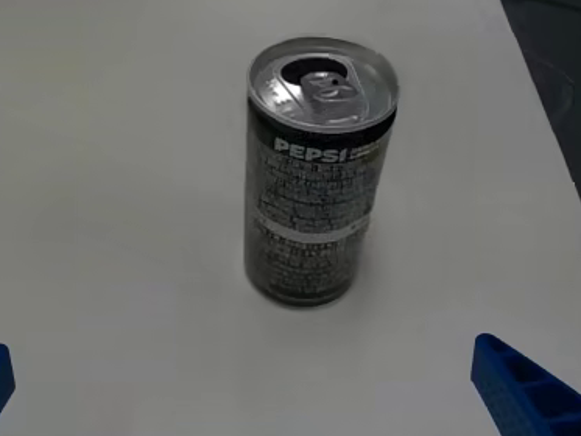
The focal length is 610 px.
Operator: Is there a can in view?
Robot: yes
